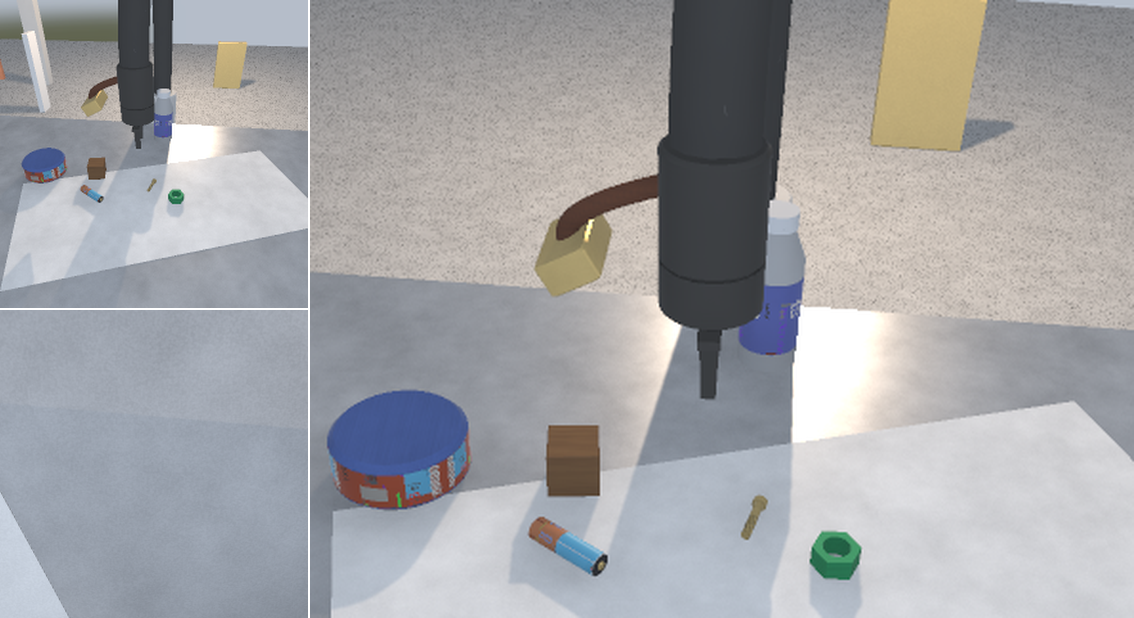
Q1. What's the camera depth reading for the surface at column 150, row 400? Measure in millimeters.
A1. 129 mm

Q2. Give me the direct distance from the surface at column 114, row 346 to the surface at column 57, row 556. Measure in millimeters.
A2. 69 mm

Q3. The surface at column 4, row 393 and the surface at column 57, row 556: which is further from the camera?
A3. the surface at column 57, row 556

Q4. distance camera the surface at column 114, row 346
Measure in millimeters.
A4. 122 mm

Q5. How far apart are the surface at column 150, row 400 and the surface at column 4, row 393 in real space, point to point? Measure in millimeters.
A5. 40 mm

